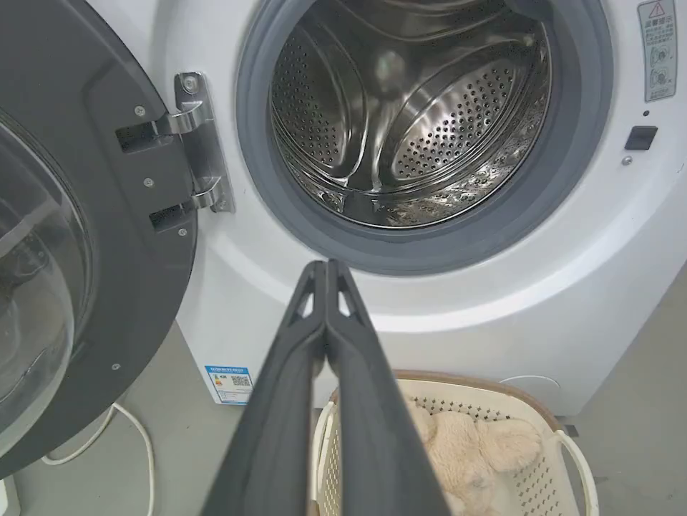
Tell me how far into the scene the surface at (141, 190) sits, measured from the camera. About 30.8 cm.
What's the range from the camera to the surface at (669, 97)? About 31.1 cm.
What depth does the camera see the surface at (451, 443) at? About 45.9 cm.
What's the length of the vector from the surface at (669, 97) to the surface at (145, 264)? About 50.5 cm.
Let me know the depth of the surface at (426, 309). About 47.0 cm.
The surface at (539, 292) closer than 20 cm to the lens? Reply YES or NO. NO.
